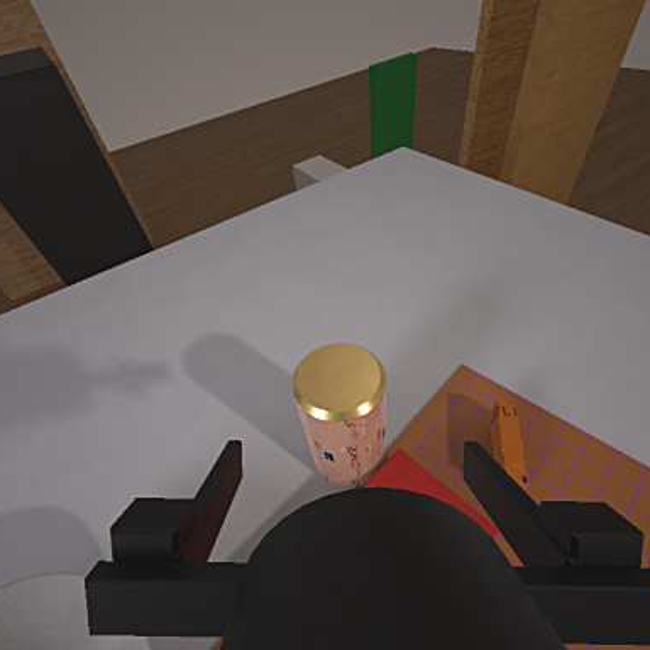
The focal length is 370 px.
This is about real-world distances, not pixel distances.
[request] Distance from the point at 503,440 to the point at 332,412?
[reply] ~161 mm
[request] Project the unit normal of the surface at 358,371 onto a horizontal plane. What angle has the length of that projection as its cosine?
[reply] ~90°
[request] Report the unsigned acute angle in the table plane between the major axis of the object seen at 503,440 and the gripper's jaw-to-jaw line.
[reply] ~78°
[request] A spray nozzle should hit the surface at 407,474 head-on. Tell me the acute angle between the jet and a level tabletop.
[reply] ~90°
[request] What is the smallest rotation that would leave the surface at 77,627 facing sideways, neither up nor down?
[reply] ~33°
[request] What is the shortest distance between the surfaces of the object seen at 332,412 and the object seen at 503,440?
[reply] ~92 mm
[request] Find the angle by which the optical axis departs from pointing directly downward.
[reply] ~44°
